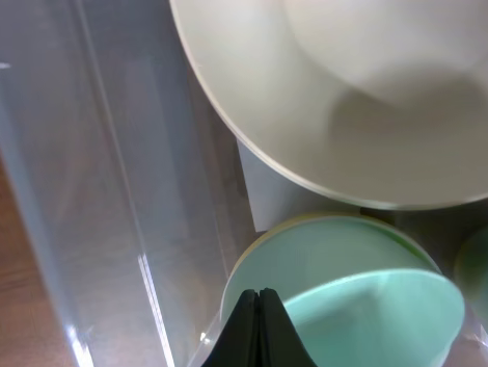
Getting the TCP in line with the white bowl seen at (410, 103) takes 8.4 centimetres right and 3.2 centimetres up.
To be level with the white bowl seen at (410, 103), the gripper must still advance 12.1 centimetres.
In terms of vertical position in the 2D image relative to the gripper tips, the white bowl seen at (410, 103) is further up.
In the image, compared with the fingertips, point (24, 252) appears higher.
